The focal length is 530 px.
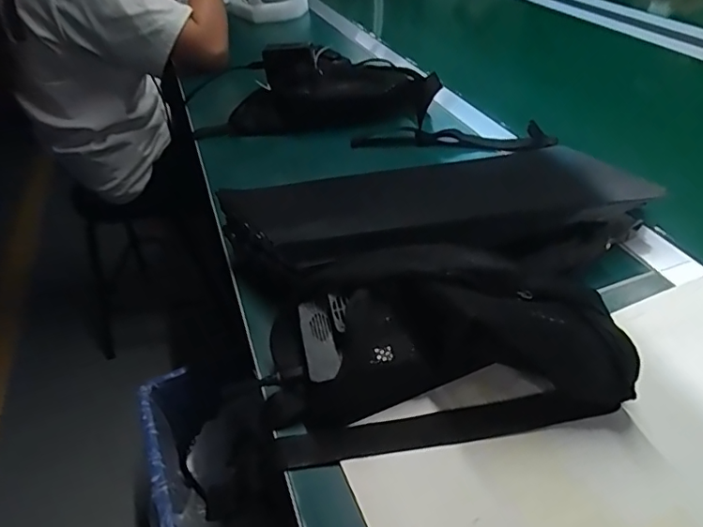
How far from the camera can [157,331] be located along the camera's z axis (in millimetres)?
1671

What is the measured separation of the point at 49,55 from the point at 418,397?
97.9cm

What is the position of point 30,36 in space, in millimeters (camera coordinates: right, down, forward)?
(-566, -402, 956)

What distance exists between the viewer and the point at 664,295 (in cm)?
42.5

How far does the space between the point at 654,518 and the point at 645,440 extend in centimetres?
5.0

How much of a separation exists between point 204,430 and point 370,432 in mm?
734

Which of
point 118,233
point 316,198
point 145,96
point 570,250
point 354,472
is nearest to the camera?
point 354,472

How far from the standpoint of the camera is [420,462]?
1.098ft

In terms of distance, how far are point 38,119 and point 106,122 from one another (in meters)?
0.120

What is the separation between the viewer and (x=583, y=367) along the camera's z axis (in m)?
0.366

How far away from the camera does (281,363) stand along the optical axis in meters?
0.395

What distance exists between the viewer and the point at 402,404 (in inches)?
14.64

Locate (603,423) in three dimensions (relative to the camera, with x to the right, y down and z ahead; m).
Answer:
(0.167, 0.106, 0.341)

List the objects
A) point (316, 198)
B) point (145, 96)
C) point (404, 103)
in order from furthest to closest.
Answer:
point (145, 96), point (404, 103), point (316, 198)

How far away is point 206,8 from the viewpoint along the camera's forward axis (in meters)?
0.938

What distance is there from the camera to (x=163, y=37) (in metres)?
0.923

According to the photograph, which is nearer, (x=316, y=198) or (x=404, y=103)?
(x=316, y=198)

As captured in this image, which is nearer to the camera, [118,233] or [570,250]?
[570,250]

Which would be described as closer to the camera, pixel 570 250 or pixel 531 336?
pixel 531 336

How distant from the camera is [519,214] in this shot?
45.5cm

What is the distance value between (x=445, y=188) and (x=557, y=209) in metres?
0.100

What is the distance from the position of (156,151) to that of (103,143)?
0.335 feet

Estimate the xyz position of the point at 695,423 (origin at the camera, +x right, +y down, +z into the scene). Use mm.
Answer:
(227, 105, 337)
